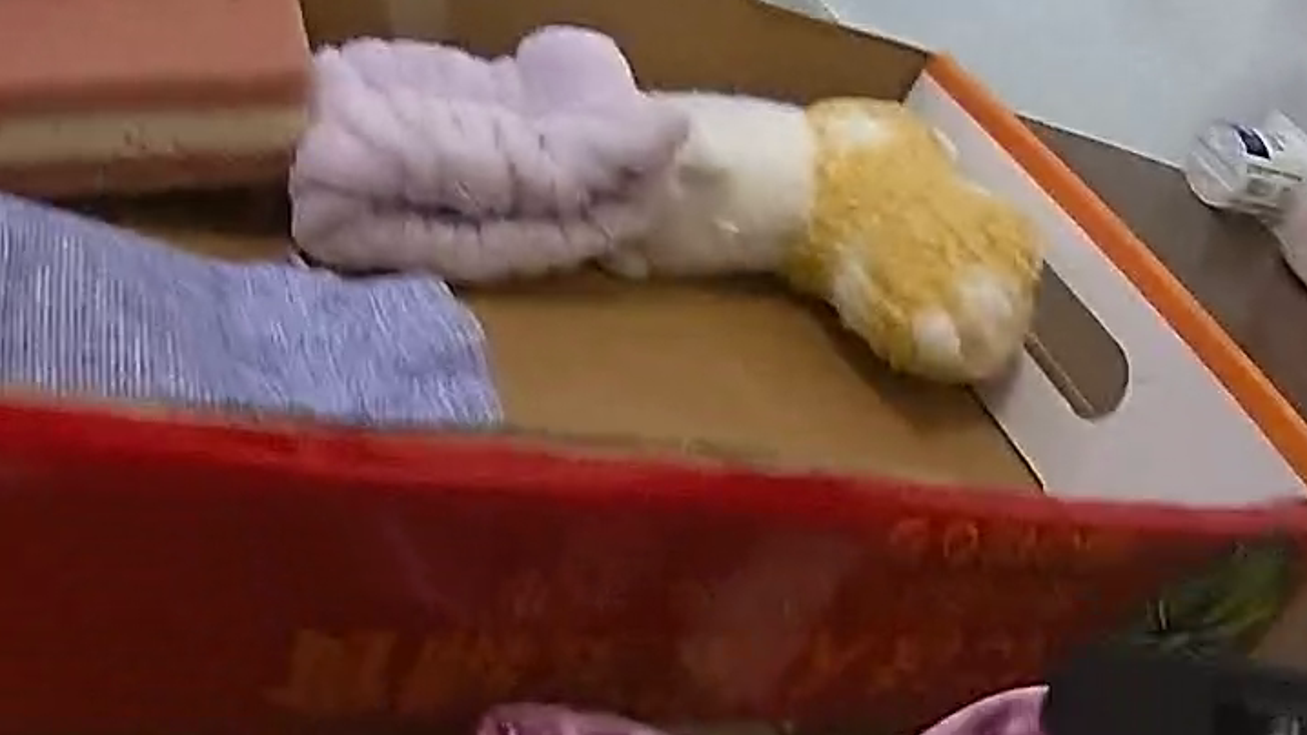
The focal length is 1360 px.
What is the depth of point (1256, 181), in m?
0.674
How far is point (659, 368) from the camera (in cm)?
34.1
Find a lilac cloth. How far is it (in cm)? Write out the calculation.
Location: (470, 168)
Endpoints: (293, 170), (682, 144)
Span in the image = sqrt((682 - 293)^2 + (170 - 144)^2) = 390 px
Physical span ≈ 9.4 cm
Depth = focal length * physical span / span in the image = 1360 * 9.4 / 390 = 32.8 cm
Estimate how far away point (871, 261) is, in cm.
35.4
